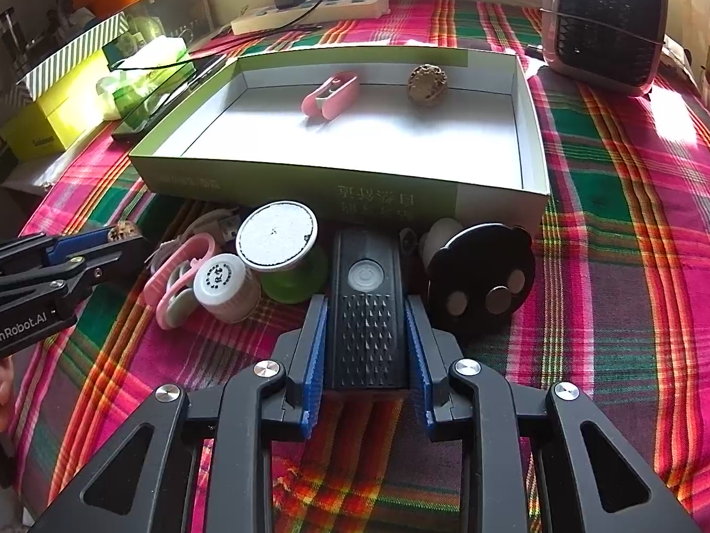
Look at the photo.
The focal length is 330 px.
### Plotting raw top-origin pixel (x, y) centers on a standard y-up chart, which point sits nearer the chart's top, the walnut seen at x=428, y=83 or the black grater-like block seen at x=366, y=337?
The black grater-like block.

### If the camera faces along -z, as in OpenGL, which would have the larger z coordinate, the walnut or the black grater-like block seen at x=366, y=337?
The black grater-like block.

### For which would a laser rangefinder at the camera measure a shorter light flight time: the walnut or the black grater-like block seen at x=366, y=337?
The black grater-like block.

